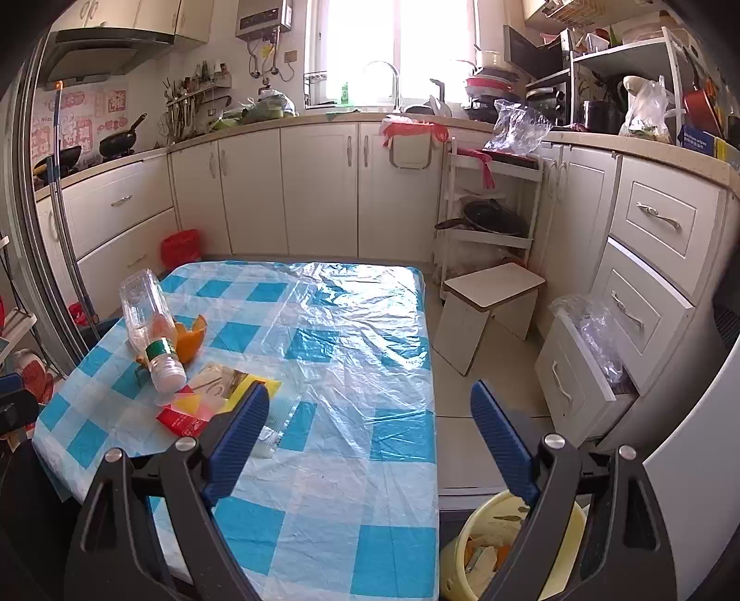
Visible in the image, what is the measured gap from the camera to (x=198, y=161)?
1164 mm

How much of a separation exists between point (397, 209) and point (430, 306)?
1.504 ft

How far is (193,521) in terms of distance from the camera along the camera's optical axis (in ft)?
0.131

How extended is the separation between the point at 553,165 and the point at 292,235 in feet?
3.974

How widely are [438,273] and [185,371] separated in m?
1.056

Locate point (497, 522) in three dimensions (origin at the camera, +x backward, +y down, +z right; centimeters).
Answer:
(-37.5, 39.0, 23.4)

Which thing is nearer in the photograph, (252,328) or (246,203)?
(252,328)

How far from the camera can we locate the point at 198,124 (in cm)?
135.2

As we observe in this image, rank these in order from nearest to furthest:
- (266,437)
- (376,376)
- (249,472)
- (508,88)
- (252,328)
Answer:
1. (249,472)
2. (266,437)
3. (376,376)
4. (252,328)
5. (508,88)

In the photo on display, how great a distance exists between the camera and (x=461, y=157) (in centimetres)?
84.2

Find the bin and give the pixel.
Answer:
(458, 550)

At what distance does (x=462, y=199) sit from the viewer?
1039 millimetres

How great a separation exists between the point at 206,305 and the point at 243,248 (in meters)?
1.172

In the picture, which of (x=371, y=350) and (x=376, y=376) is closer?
(x=376, y=376)

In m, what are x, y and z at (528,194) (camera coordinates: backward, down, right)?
(-0.967, -0.474, 0.649)

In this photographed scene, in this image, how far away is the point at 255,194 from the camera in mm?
1259

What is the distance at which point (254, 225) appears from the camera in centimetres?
135.6

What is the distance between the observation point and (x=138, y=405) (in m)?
0.228
